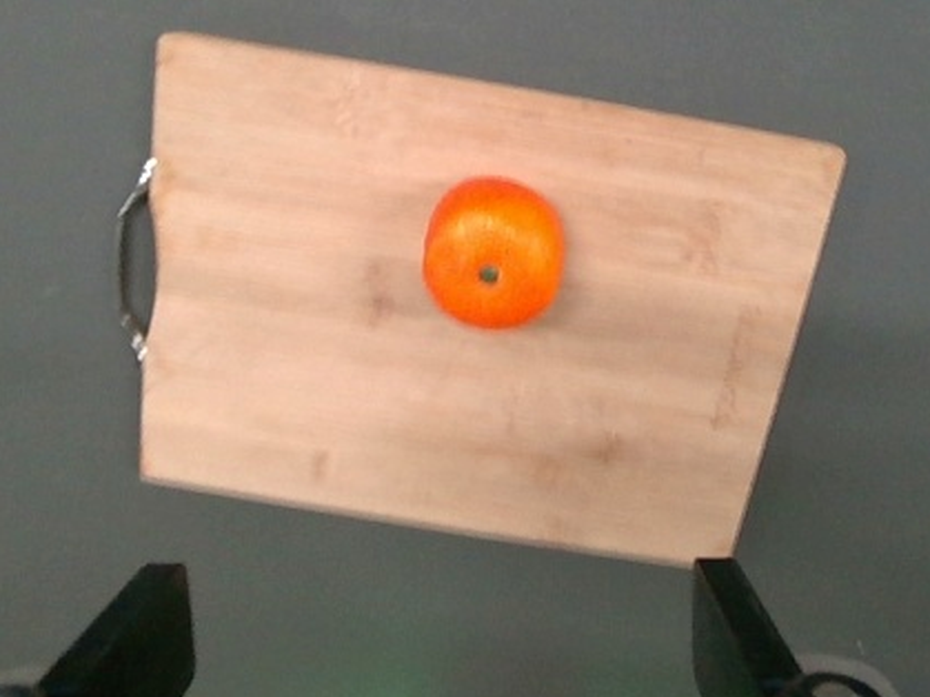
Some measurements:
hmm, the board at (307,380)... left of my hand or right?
Left
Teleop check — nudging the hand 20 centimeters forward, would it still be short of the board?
Yes
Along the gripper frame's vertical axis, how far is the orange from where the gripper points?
6.3 centimeters up
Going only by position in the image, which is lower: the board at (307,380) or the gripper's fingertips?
The gripper's fingertips
